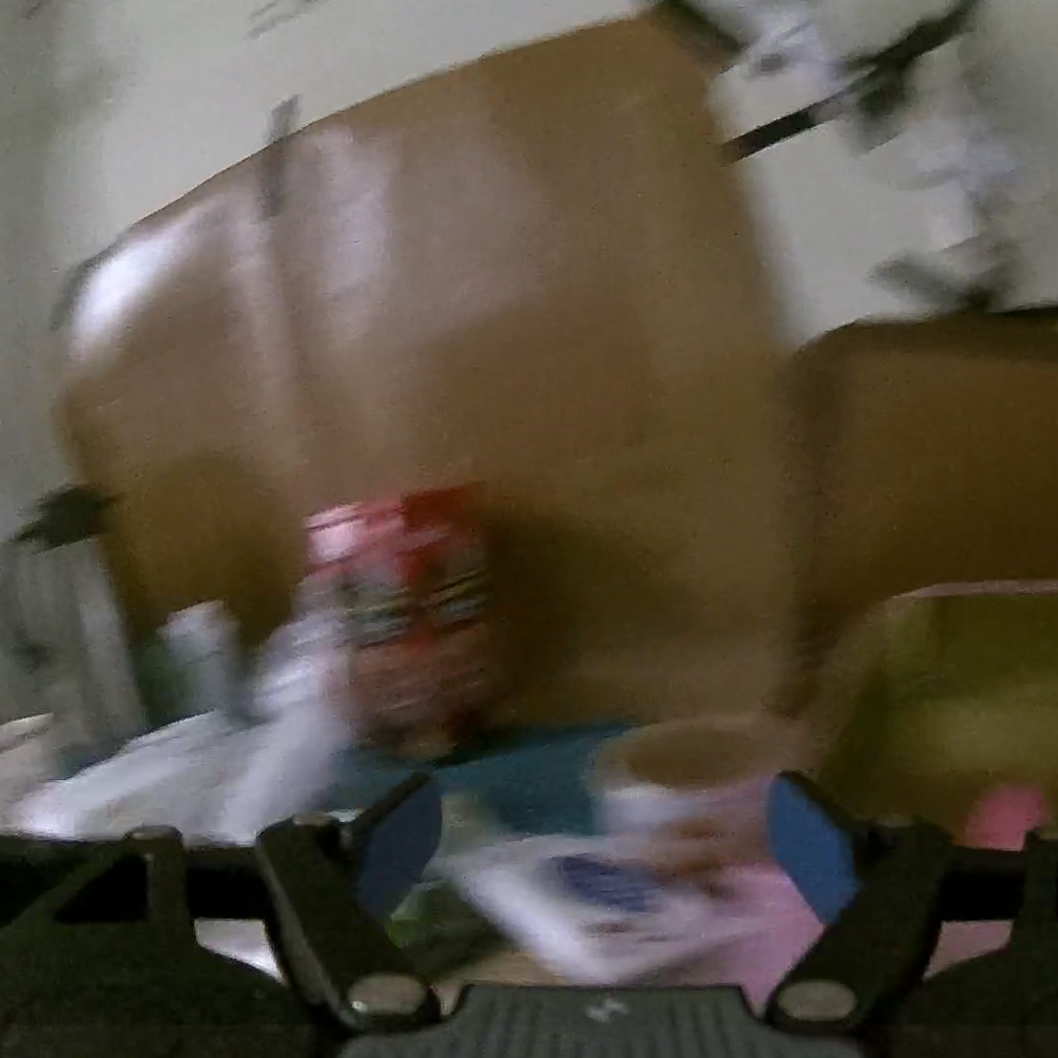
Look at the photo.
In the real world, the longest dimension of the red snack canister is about 17.5 centimetres.
